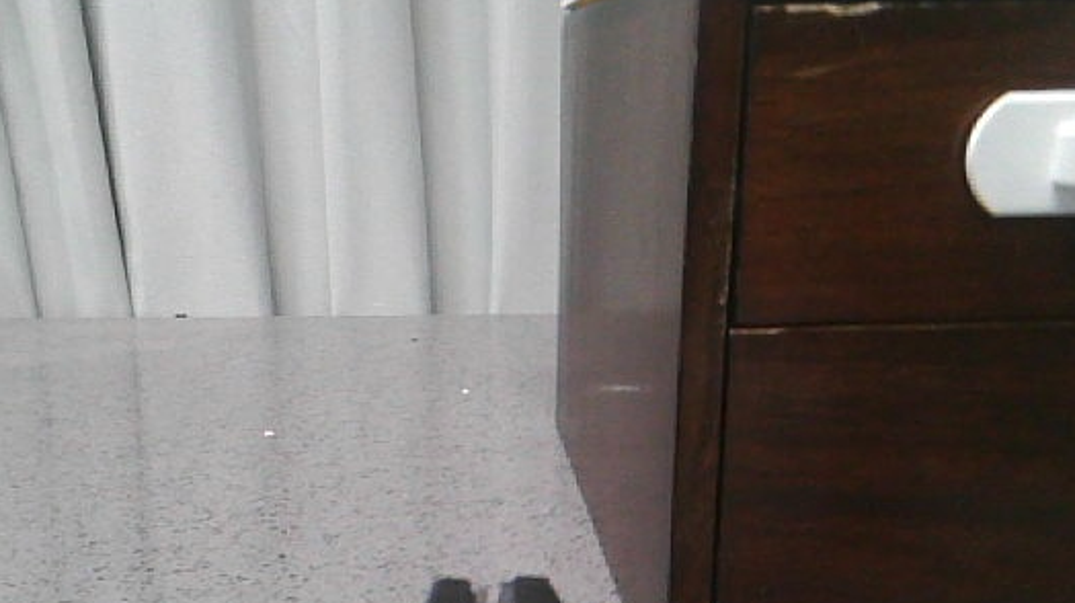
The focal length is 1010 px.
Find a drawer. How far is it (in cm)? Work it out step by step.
Position in the image: (864, 228)
Endpoints: (937, 0), (941, 318)
Apparent size = sqrt((941 - 937)^2 + (318 - 0)^2) = 318 px
Actual size: about 8.0 cm
Distance from the camera = focal length * actual size / apparent size = 1010 * 8.0 / 318 = 25.4 cm
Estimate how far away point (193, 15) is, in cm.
70.4
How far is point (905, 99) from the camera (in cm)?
25.4
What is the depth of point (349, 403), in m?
0.580
